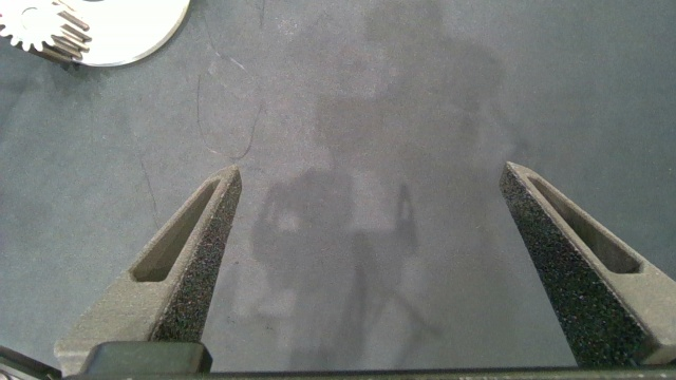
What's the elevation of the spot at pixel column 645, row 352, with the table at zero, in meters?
Its height is 0.214 metres.
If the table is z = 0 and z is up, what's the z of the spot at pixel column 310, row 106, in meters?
Its height is 0.000 metres.
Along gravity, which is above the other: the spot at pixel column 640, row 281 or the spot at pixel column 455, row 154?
The spot at pixel column 640, row 281 is higher.
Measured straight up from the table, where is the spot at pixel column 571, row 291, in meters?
Its height is 0.193 metres.
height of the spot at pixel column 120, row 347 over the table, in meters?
Its height is 0.211 metres.
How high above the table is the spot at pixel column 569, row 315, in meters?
It's 0.191 metres up.
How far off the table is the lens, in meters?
The camera is at 0.274 metres.
